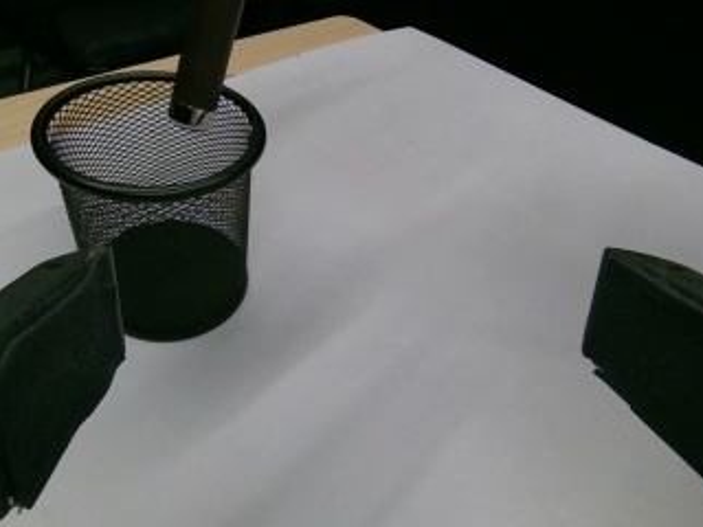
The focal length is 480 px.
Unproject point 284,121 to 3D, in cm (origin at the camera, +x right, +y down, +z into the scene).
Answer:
(-5.5, -11.6, 38.6)

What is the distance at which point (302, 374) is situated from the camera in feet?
0.773

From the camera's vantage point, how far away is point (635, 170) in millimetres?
441

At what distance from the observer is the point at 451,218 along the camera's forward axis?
34.3cm

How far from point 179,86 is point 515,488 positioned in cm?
22.4

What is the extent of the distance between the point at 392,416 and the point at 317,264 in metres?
0.101

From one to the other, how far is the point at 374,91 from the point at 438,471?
1.133ft

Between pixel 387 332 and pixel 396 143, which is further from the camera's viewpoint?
pixel 396 143

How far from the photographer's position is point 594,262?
340mm

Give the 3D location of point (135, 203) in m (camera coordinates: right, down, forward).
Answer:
(-0.076, -0.021, 0.162)

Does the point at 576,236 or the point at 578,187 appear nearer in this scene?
the point at 576,236

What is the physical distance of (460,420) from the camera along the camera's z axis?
9.32 inches

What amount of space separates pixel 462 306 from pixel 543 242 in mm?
98

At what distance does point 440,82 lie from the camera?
0.490 metres

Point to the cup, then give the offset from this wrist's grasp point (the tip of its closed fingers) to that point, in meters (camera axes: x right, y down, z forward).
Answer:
(148, 207), offset (-0.077, -0.022, 0.056)

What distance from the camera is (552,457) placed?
23.3 cm

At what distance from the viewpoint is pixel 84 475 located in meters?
0.184

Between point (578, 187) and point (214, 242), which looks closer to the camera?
point (214, 242)
